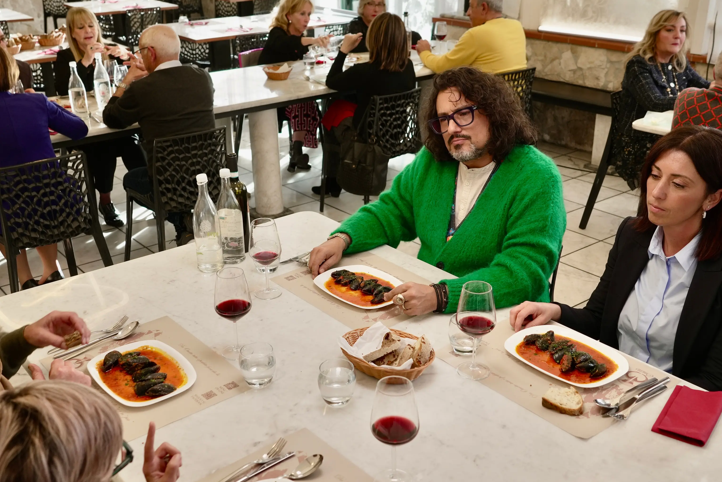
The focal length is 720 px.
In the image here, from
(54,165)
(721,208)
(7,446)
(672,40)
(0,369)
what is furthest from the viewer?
(672,40)

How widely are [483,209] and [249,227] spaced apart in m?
0.79

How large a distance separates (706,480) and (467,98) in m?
1.36

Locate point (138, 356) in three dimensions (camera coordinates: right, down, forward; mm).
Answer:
(-551, 284, 1755)

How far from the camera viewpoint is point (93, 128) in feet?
12.9

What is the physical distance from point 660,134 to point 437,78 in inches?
87.7

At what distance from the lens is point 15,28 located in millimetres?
11107

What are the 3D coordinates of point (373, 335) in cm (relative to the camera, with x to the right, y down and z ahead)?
(3, 23, 177)

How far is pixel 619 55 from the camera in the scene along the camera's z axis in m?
5.92

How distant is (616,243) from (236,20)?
6116mm

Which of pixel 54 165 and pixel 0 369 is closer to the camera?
pixel 0 369

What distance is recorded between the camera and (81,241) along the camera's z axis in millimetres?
4580

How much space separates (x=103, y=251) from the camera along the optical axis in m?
3.75

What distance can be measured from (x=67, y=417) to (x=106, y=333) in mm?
911

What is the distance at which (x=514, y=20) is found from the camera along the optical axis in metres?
5.71

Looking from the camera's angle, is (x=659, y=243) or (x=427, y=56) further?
(x=427, y=56)

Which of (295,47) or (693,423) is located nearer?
(693,423)

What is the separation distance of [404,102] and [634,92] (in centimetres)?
142

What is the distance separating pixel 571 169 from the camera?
5.98 m

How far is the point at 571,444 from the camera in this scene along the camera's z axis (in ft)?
4.89

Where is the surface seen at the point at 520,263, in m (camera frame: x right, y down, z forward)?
(0.48, 0.07, 2.16)

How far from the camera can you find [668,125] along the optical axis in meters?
4.13

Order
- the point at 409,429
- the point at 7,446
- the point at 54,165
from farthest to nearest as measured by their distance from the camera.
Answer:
1. the point at 54,165
2. the point at 409,429
3. the point at 7,446
